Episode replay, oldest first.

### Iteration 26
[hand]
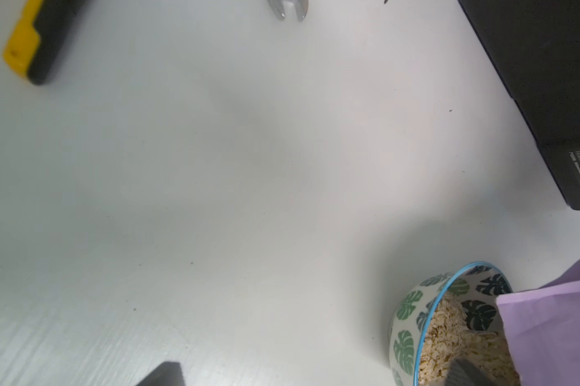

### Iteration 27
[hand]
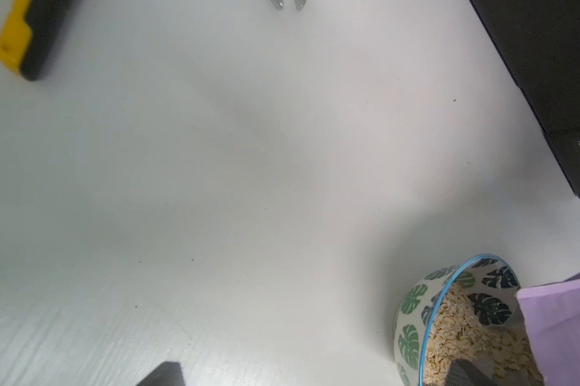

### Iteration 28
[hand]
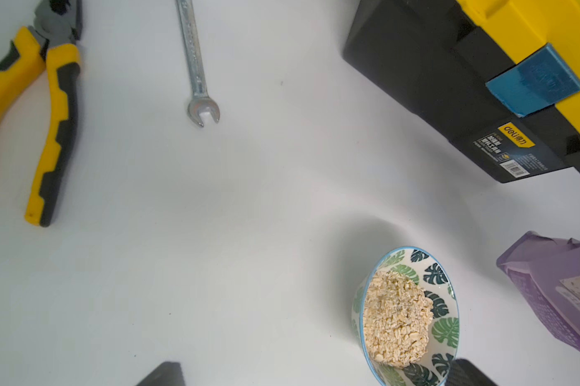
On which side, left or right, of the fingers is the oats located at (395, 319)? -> right
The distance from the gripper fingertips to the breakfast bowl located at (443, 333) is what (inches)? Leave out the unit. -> 8.9
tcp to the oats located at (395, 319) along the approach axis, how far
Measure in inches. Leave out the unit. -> 5.1
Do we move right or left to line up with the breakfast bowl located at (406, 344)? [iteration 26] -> right
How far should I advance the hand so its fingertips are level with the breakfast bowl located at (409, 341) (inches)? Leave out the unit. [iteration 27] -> 2.4
